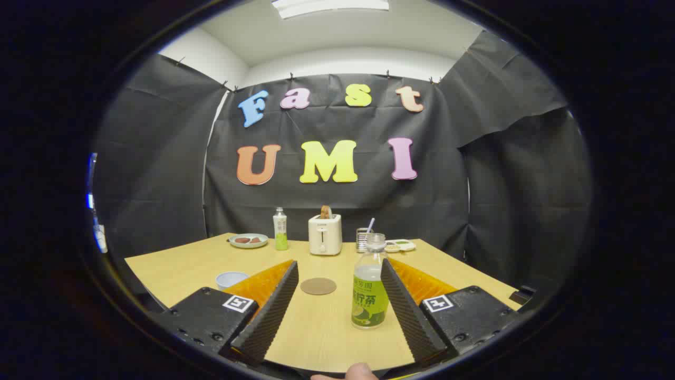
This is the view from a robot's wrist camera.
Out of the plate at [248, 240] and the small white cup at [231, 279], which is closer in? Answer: The small white cup
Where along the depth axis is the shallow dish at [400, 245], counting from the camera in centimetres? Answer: 69.3 centimetres
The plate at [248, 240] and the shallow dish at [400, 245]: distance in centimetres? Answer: 72.4 centimetres
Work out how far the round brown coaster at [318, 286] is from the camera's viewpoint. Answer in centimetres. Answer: 37.3 centimetres
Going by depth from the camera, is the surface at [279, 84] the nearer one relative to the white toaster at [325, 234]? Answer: No
